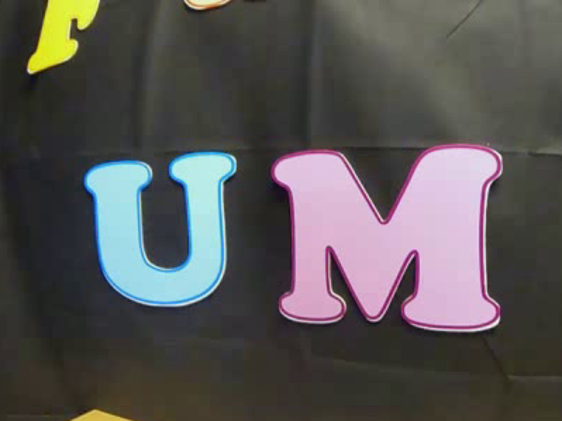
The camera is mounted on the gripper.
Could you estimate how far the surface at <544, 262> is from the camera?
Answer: Close to 56.2 cm.
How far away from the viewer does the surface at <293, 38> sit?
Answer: The depth is 71.2 cm.
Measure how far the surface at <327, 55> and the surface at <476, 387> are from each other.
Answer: Roughly 65.1 cm.
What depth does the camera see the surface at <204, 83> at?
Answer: Maybe 77.7 cm.
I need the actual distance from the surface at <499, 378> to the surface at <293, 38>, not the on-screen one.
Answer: My estimate is 71.1 cm.
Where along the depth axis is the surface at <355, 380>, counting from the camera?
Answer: Somewhere near 68.9 cm.
